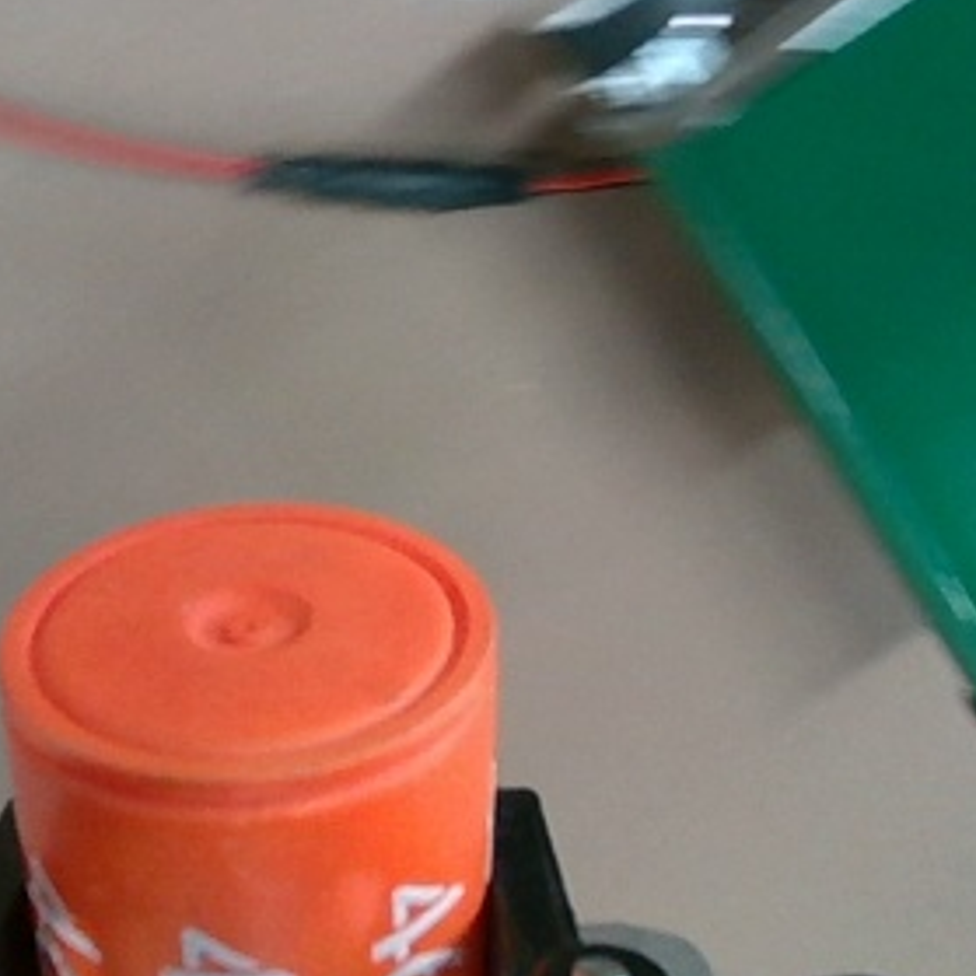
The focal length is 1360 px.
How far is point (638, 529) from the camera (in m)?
0.325
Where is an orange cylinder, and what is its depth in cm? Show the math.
Location: (246, 687)
Endpoints: (22, 839), (488, 839)
Apparent size = 488 - 22 = 466 px
Actual size ≈ 4.3 cm
Depth = focal length × actual size / apparent size = 1360 × 4.3 / 466 = 12.5 cm
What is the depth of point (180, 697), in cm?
11.9
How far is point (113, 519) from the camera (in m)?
0.306
